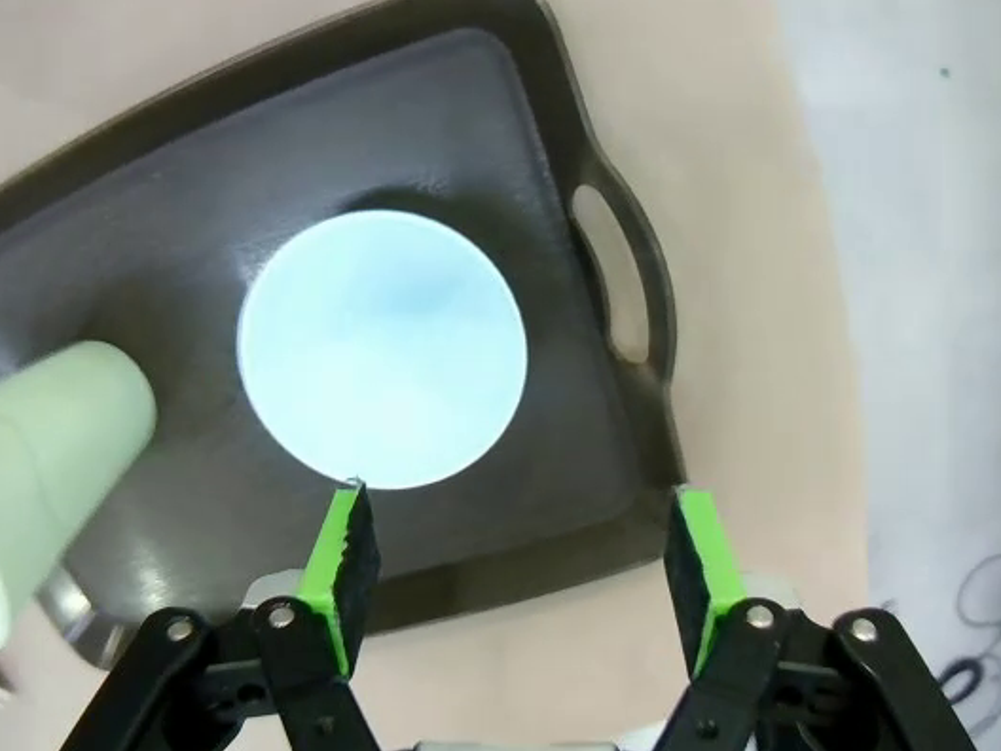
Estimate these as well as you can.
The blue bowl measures 12 centimeters across.
